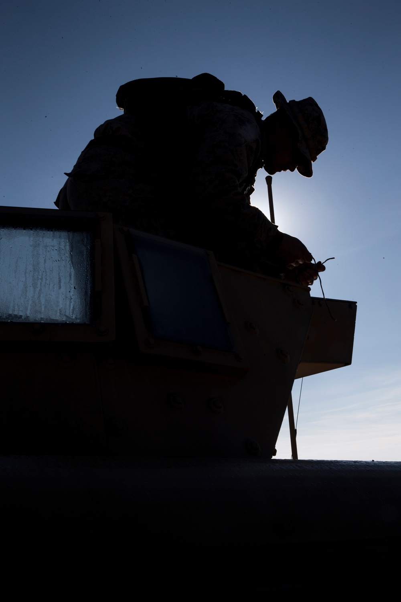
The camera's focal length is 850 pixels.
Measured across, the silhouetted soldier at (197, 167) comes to 53 cm.
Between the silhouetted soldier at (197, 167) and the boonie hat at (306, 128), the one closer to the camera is the silhouetted soldier.
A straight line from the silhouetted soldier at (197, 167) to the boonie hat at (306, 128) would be 70 cm long.
